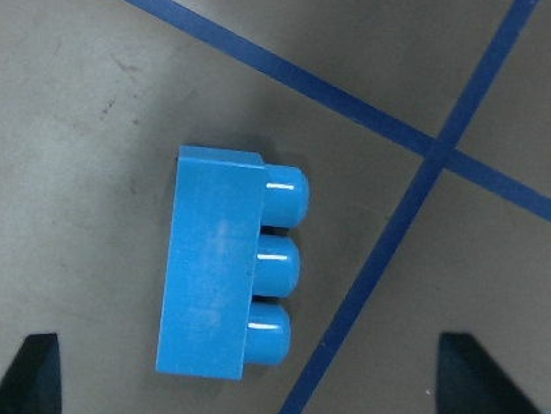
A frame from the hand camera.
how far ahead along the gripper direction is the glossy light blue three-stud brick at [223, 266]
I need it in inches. 4.0 inches.
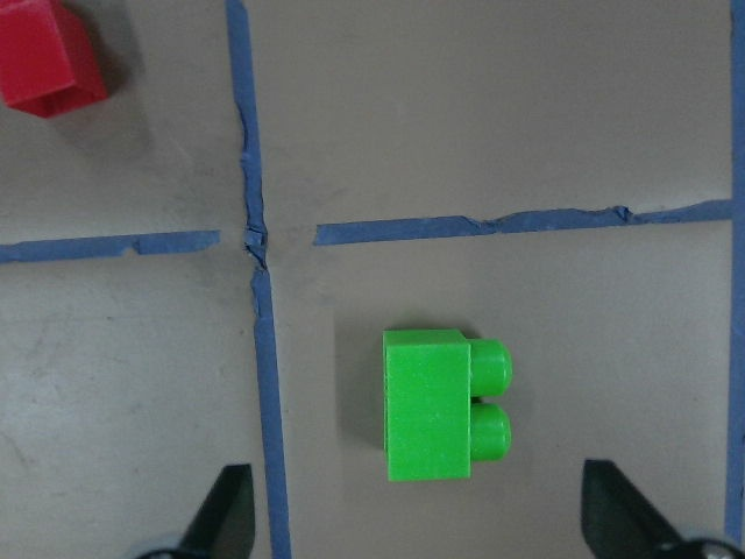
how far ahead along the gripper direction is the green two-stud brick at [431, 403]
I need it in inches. 3.1 inches.
